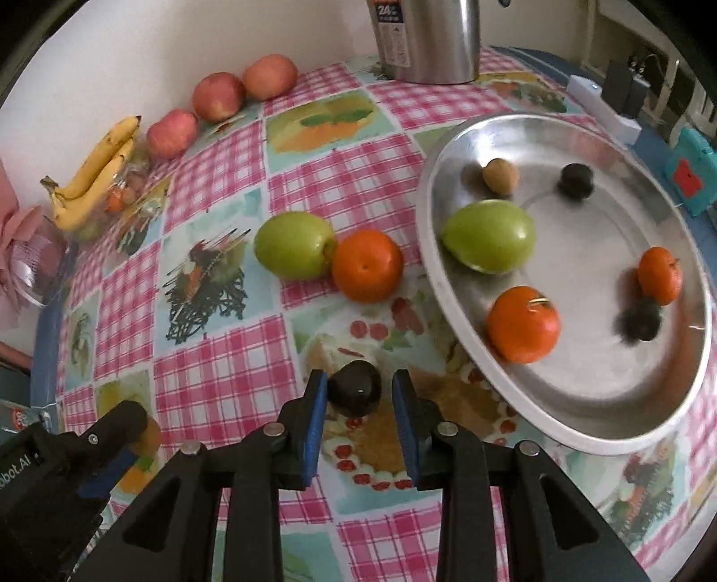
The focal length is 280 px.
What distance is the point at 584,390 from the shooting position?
0.352 feet

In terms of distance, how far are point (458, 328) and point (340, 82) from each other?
0.335 meters

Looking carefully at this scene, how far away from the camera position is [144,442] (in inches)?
3.84

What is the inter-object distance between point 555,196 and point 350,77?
11.31 inches

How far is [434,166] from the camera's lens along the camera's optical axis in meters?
0.136

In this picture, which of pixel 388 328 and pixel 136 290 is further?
pixel 136 290

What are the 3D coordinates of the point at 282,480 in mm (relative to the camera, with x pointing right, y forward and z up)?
(-20, 62, -47)

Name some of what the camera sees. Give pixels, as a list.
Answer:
- steel jug (425, 40)
- dark label (388, 11)

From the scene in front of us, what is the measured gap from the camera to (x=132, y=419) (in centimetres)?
9.3

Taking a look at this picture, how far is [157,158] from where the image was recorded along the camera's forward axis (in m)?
0.270

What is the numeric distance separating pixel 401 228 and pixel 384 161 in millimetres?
67

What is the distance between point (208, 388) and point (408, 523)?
14.3 cm

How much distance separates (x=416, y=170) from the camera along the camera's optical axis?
0.179m

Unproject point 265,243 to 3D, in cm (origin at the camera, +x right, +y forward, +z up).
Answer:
(-5.0, 14.0, 3.5)

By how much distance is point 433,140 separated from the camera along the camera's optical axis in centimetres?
18.7

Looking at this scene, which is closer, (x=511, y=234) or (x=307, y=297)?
(x=511, y=234)

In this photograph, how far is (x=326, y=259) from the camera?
0.140 metres

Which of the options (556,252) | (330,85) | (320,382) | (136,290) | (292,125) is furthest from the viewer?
(330,85)
